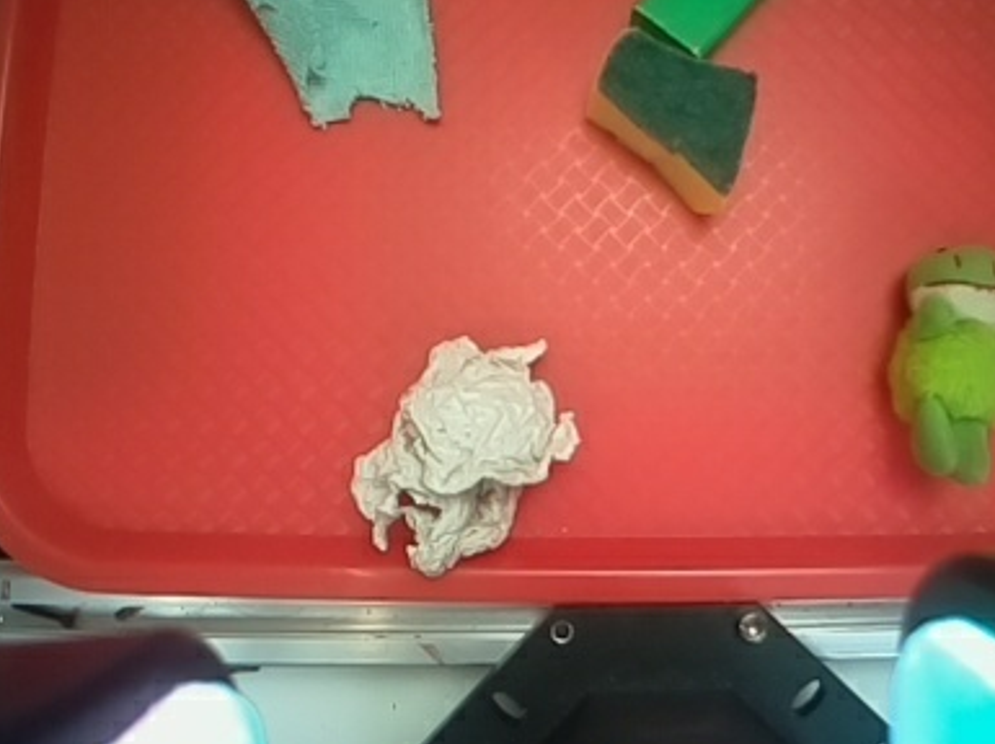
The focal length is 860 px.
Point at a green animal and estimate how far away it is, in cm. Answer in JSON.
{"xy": [960, 365], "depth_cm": 25.5}
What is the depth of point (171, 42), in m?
0.287
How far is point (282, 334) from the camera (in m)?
0.281
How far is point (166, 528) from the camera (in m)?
0.275
